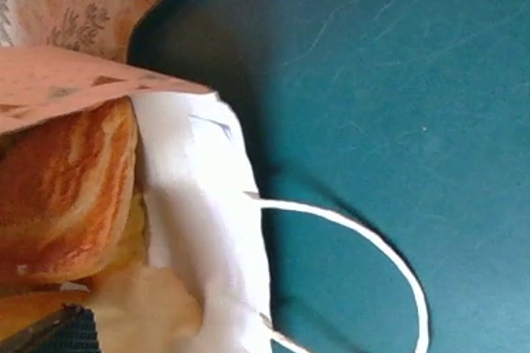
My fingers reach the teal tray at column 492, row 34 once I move 56 mm right, 16 mm up and 135 mm forward.
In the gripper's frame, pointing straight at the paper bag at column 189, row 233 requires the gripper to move down.
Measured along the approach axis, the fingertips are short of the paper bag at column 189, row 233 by 173 mm.
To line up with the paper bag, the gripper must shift left.
